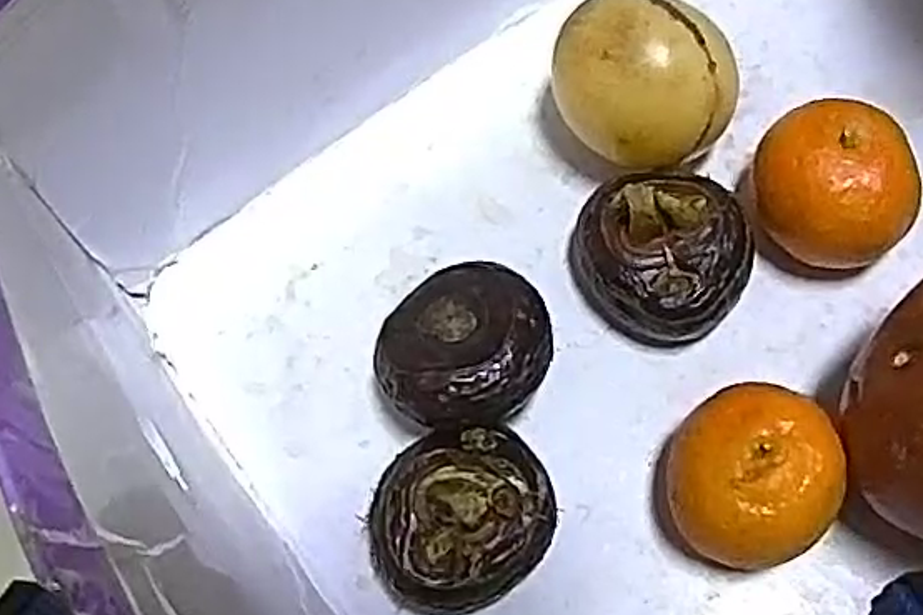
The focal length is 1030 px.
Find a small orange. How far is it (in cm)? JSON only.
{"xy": [752, 467], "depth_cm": 19.7}
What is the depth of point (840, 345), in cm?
23.2
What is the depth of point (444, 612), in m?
0.213
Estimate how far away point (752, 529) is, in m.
0.197
